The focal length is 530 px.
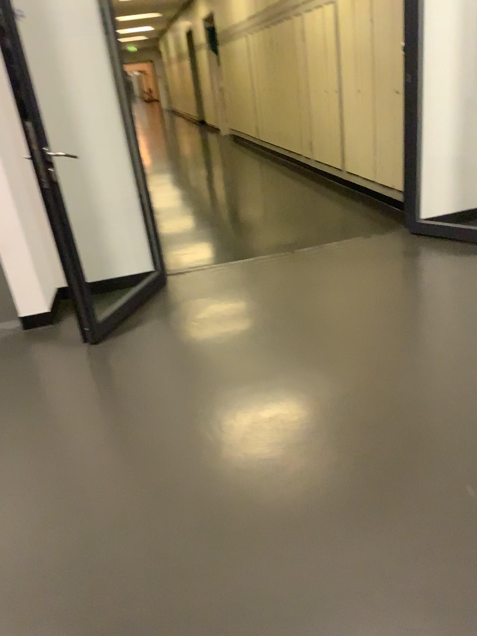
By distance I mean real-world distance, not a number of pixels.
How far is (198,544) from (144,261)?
2450 mm

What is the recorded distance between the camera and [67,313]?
11.1ft

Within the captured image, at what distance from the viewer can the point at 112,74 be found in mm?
3270

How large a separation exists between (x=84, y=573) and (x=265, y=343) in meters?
1.49

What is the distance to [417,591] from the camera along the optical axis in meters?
1.40

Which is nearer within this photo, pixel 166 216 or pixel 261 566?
pixel 261 566

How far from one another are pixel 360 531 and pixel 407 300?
5.89ft

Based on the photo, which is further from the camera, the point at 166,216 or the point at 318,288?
the point at 166,216

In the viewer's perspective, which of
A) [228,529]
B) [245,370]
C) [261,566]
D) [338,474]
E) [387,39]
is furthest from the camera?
[387,39]

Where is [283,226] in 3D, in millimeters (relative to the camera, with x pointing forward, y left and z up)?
(4371, -381, 707)

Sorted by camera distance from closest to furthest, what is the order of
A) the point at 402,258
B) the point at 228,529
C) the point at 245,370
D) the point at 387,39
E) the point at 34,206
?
1. the point at 228,529
2. the point at 245,370
3. the point at 34,206
4. the point at 402,258
5. the point at 387,39

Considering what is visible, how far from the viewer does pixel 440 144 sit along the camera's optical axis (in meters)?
3.87

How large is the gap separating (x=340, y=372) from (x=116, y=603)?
4.50 feet

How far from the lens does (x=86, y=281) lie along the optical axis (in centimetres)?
369

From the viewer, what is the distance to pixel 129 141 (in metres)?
3.48

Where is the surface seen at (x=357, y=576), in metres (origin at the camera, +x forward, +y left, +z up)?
(1.46, -0.34, -0.74)

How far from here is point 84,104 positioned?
131 inches

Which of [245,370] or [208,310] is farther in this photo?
[208,310]

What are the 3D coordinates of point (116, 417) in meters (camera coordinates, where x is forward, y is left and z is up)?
(2.33, 0.54, -0.47)

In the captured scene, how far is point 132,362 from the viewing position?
2793 mm

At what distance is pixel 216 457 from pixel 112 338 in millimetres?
1340

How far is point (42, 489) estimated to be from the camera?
6.45 feet

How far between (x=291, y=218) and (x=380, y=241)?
79 centimetres
